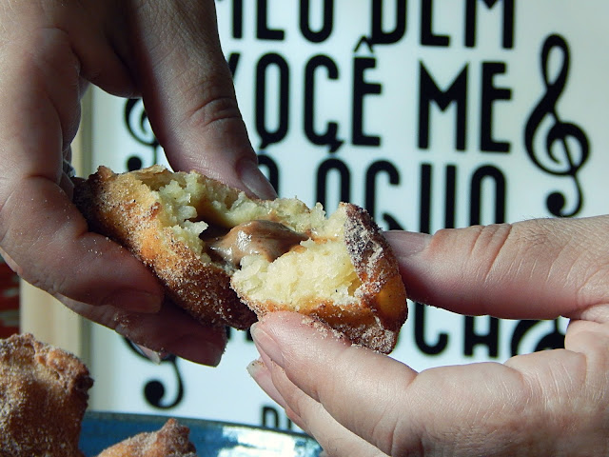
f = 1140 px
What is the true length of the dulce de leche filling near (254, 241), not its size in pixels? Report lengths in m. Number only. 0.024
